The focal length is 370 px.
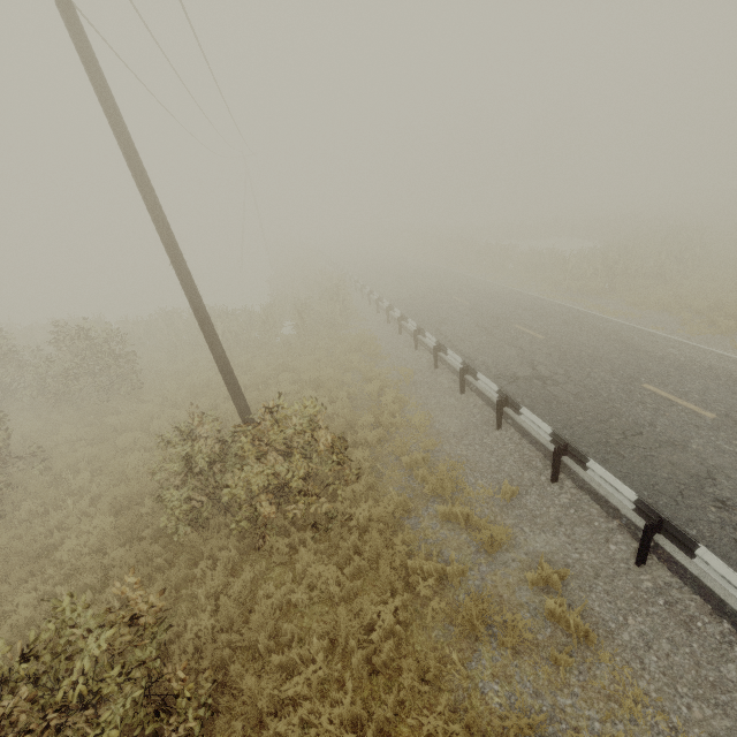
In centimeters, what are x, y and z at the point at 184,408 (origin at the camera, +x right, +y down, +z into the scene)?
(-612, 132, 1227)

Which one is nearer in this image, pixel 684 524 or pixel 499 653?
pixel 499 653

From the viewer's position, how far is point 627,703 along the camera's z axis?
4.18 metres

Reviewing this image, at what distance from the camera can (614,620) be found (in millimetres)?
5020

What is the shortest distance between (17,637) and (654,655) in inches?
358

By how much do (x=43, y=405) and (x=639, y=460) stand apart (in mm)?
19315

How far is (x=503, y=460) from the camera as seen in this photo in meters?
8.20

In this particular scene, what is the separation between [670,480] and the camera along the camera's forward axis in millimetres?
6793

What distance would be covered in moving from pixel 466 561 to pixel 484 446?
3.16 metres

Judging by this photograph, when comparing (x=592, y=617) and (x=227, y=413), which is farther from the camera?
(x=227, y=413)

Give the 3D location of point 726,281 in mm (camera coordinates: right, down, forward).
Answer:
(16238, -3948, 16734)

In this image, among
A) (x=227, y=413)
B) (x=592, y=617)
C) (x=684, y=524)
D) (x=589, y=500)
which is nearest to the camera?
(x=592, y=617)

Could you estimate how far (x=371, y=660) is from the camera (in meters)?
5.12

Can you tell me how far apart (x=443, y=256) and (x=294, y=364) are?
80.0ft

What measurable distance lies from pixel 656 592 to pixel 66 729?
7.16 metres

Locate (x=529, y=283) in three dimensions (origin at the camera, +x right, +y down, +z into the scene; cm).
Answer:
(956, -504, 2192)

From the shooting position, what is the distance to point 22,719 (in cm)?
332

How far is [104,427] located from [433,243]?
33850 mm

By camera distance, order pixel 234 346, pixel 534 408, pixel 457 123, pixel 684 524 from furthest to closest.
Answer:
pixel 457 123 → pixel 234 346 → pixel 534 408 → pixel 684 524

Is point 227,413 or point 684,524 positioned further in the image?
point 227,413
